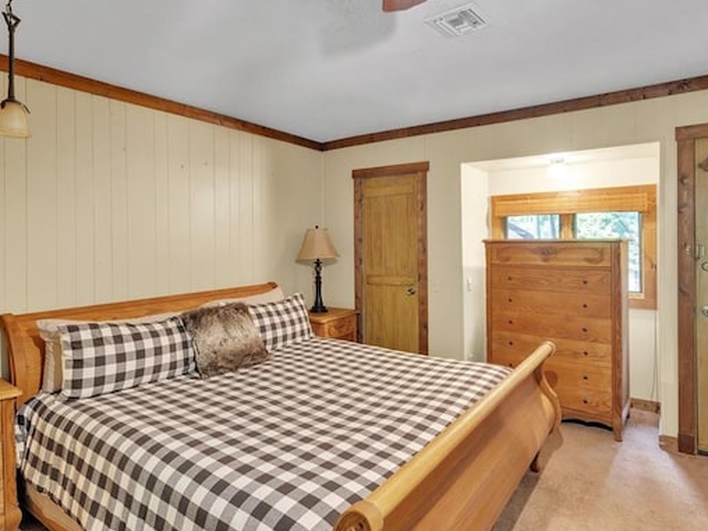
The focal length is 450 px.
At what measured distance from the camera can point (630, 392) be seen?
3.79 m

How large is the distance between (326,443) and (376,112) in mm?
2678

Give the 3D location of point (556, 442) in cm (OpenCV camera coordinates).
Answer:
(140, 122, 310)

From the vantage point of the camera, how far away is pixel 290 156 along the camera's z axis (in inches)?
169

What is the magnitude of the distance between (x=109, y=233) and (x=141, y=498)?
6.32 ft

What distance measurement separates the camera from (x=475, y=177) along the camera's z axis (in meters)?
4.09

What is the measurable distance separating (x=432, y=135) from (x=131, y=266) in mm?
2674

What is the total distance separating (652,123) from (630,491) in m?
2.33

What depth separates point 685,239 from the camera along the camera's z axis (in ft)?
9.63

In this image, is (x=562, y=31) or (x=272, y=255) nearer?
(x=562, y=31)

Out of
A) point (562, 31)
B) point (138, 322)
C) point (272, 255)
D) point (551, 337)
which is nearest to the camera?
point (562, 31)

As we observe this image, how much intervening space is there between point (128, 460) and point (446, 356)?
113 inches

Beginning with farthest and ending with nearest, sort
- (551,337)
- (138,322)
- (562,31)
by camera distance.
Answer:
(551,337) > (138,322) > (562,31)

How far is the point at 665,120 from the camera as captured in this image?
9.73 feet

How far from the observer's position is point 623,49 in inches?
95.2

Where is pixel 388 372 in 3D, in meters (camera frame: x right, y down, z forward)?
(0.20, 0.63, 2.66)

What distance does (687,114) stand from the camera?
2.89 metres

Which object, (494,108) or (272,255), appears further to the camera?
(272,255)

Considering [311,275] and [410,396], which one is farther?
[311,275]

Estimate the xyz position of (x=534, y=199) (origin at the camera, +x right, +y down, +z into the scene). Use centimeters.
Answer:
(168, -61, 413)

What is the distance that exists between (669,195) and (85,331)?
3.69 meters

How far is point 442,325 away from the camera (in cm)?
403

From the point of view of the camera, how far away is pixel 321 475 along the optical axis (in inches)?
57.0
